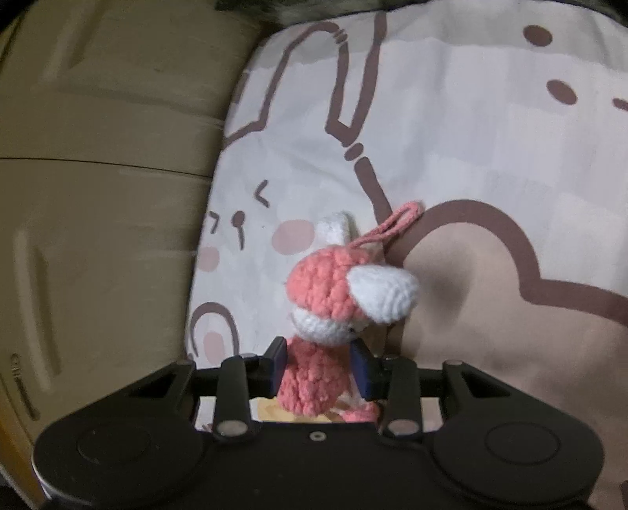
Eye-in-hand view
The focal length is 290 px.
**Question:** distance from the point at (173, 89) to the point at (86, 157)?
A: 161 millimetres B: 229 millimetres C: 113 millimetres
**Answer:** C

**Question:** For this image, determine the depth of the point at (271, 299).
A: 149 millimetres B: 243 millimetres
**Answer:** B

**Question:** Determine the distance from the point at (102, 117) to the point at (295, 37).
A: 95 millimetres B: 43 millimetres C: 207 millimetres D: 20 millimetres
**Answer:** C

**Question:** Please give distance of the point at (271, 299) from the point at (340, 228).
A: 213 millimetres B: 98 millimetres C: 45 millimetres
**Answer:** B

**Question:** What's farther from the viewpoint: the point at (340, 228) or the point at (128, 145)?
A: the point at (340, 228) B: the point at (128, 145)
**Answer:** B

**Question:** Depth to the point at (173, 89), please.
A: 234 millimetres B: 100 millimetres C: 66 millimetres D: 153 millimetres
**Answer:** A

**Question:** From where this photo was taken, how far away is the point at (86, 157)?
A: 348 millimetres B: 601 millimetres C: 1037 millimetres D: 202 millimetres
**Answer:** D

**Question:** Is the point at (102, 117) out past 400 millimetres from the camera?
A: Yes B: No
**Answer:** B

